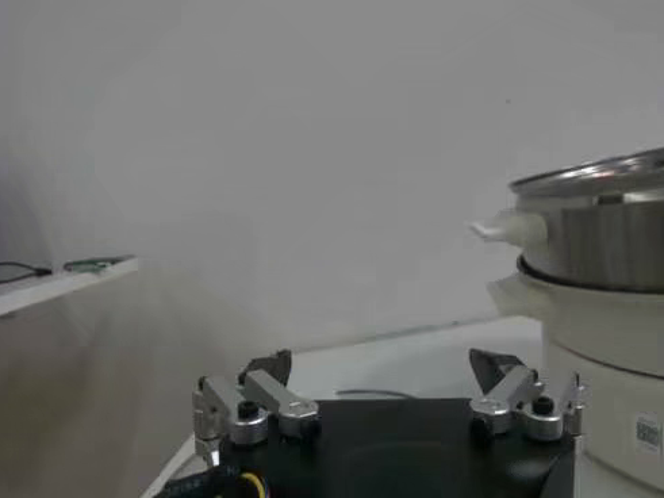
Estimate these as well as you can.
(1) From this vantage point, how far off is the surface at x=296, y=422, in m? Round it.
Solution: 0.17 m.
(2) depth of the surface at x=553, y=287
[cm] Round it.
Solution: 31 cm.
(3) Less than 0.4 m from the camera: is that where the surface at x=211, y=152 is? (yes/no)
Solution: No.
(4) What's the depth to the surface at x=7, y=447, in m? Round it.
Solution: 0.87 m.
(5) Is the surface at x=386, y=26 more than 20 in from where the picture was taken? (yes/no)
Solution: Yes.
